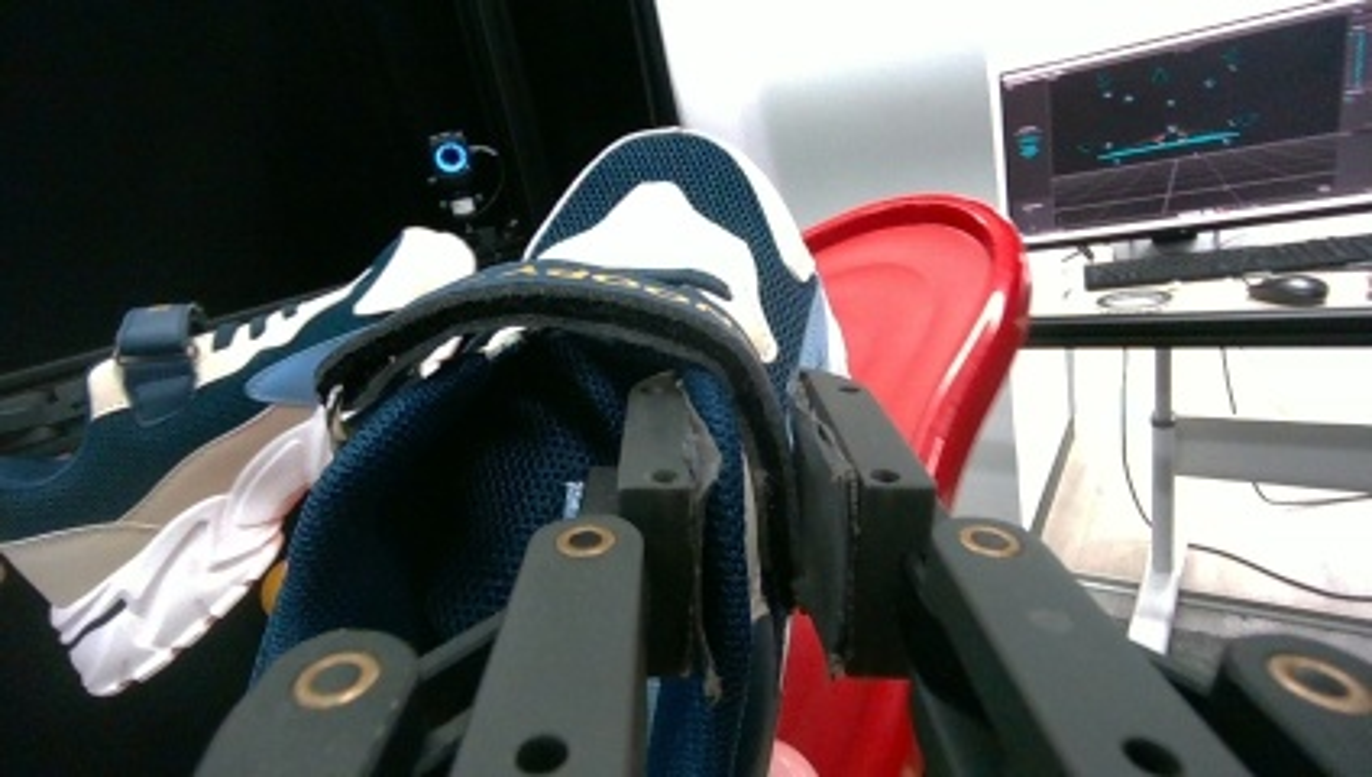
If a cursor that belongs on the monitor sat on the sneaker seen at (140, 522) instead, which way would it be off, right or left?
Left.
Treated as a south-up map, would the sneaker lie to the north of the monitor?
Yes.
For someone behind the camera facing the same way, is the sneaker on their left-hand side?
Yes.
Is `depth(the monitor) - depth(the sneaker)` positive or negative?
Positive.
